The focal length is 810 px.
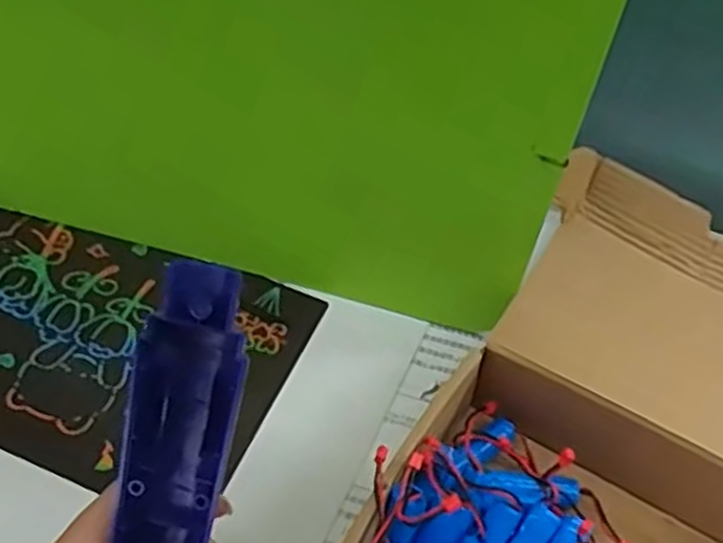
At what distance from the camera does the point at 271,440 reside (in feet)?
1.29

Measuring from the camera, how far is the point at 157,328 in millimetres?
287

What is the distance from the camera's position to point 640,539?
37.1 cm

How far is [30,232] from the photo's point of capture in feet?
1.47

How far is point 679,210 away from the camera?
0.47 meters

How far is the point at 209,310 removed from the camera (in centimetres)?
28.7

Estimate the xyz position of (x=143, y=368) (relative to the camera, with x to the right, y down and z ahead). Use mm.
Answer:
(-77, 36, 288)

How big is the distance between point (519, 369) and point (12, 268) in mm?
267

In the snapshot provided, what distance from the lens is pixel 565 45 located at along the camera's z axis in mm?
641

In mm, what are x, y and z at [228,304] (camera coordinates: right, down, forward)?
(-46, 13, 286)

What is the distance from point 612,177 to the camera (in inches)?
18.71

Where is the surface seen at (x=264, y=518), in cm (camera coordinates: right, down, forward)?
(-4.5, 11.6, 36.8)

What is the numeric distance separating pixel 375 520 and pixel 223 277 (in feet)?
0.39

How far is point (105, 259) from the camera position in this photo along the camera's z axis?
1.458 feet
